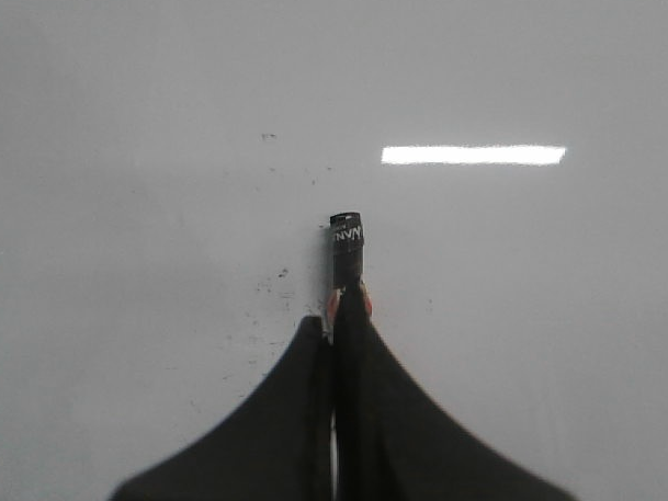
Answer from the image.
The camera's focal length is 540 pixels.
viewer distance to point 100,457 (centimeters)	38.8
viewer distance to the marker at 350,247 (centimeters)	33.4
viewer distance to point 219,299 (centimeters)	36.8
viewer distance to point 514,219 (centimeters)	35.4
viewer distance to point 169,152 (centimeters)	35.2
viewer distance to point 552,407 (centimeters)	37.4
